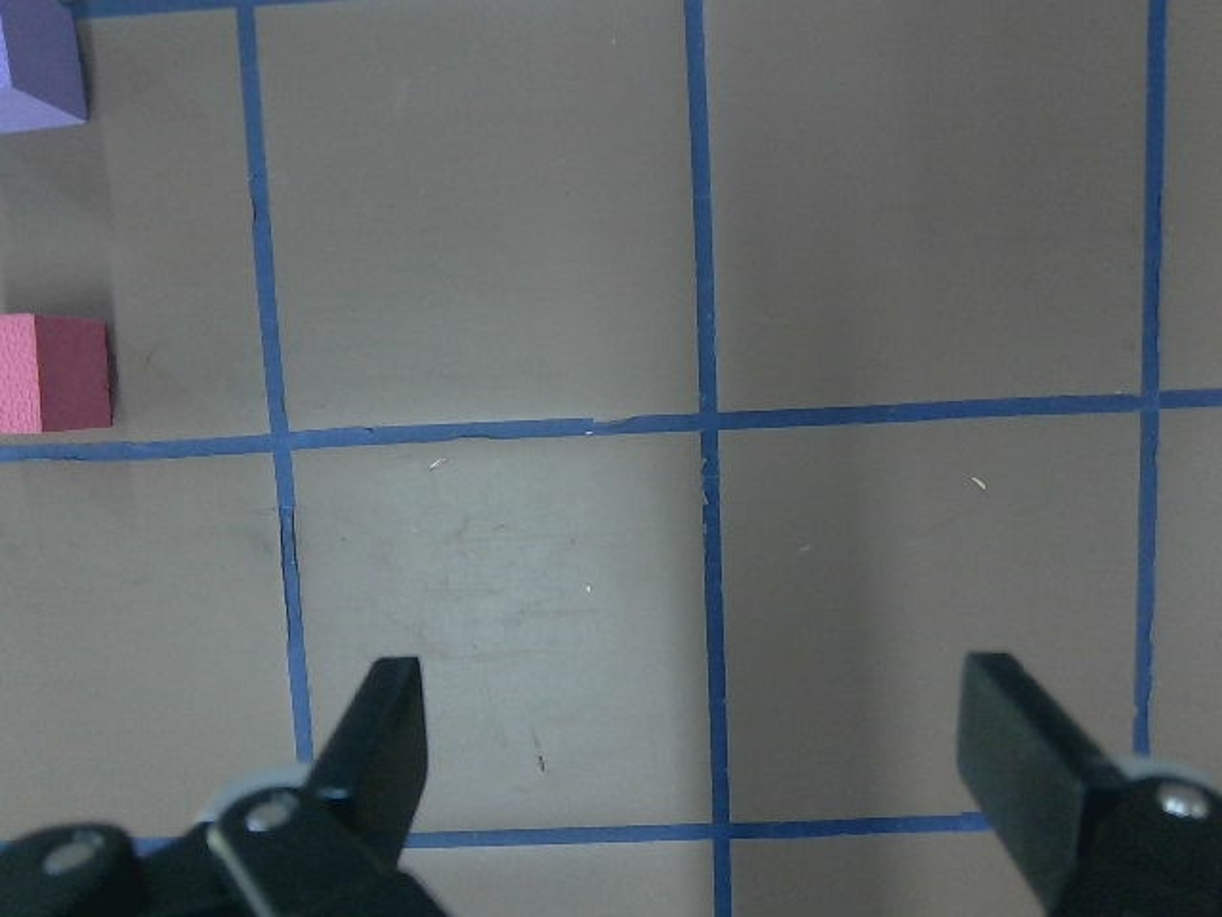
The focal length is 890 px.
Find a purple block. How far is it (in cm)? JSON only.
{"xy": [39, 67], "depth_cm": 44.9}
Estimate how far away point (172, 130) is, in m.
0.486
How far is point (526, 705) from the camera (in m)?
0.516
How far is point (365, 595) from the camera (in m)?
0.512
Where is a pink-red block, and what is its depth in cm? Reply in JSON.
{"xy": [54, 375], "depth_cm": 45.7}
